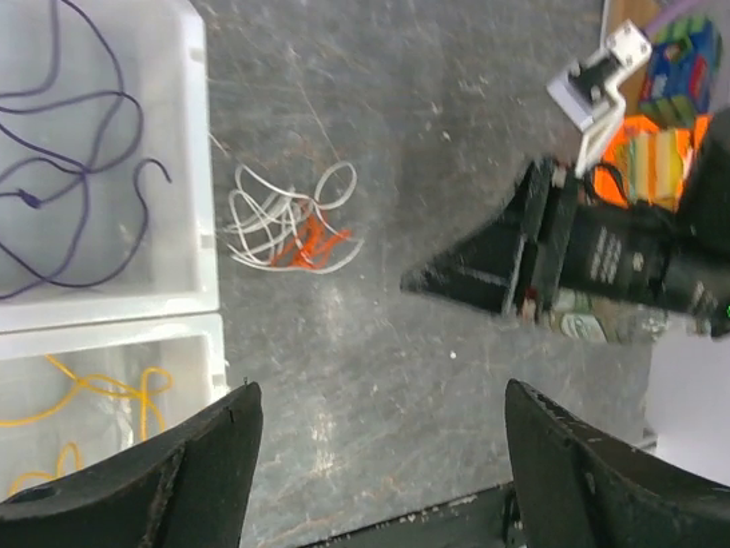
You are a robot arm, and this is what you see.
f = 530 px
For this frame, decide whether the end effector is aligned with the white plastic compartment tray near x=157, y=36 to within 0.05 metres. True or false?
false
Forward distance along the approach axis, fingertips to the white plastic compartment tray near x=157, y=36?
roughly 0.200 metres
